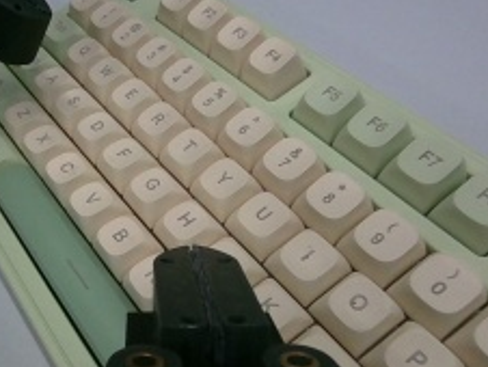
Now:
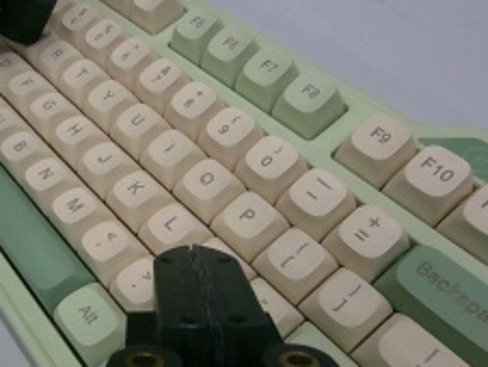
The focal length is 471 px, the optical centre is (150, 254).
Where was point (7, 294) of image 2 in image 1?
out of view
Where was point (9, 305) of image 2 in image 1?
out of view
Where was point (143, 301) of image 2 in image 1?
out of view
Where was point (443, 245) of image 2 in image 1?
out of view
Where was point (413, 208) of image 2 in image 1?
out of view
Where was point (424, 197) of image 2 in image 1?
out of view
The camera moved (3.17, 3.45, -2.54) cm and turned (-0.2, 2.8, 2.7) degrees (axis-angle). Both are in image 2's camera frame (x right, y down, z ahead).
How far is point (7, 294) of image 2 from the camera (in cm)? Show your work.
In image 1: out of view, so can't triangulate
Depth by eye ~ 15.1 cm
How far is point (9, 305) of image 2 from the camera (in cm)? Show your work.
In image 1: out of view, so can't triangulate
Depth by eye ~ 15.1 cm
